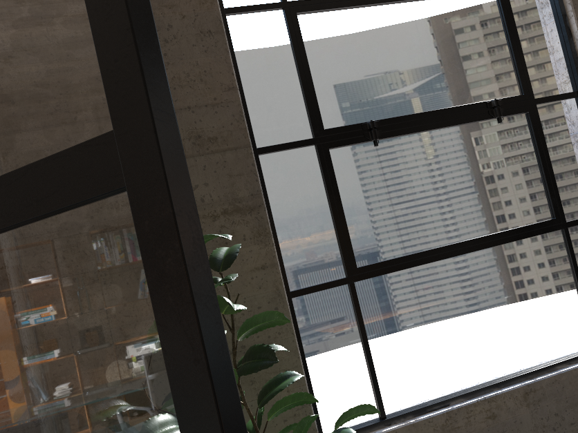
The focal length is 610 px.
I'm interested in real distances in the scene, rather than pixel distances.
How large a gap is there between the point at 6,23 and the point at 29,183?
158 millimetres

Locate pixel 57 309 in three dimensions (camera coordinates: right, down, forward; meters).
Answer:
(-0.22, 0.09, 0.58)

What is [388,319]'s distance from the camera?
2.70 m

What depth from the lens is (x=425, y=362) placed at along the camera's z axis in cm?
272

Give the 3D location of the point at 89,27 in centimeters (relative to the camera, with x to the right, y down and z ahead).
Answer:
(-18, -17, 54)

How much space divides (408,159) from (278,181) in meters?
0.63

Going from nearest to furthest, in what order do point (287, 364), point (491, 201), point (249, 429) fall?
point (249, 429), point (287, 364), point (491, 201)

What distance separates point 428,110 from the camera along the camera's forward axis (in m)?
2.88

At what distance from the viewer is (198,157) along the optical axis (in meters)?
2.47

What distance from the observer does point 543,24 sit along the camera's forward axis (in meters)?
3.13

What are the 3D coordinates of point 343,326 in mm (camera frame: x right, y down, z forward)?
(233, 472, 2632)

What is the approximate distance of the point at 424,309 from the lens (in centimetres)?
275

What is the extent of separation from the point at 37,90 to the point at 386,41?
249cm

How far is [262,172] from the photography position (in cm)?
259

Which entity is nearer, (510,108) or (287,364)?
(287,364)

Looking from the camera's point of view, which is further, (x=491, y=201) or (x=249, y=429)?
(x=491, y=201)

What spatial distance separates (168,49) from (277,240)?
90 cm

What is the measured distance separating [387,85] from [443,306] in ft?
3.41

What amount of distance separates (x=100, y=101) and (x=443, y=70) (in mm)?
2620

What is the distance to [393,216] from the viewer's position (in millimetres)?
2762

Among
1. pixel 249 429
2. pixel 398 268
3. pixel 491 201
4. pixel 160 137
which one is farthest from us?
pixel 491 201

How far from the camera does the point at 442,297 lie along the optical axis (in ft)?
9.12
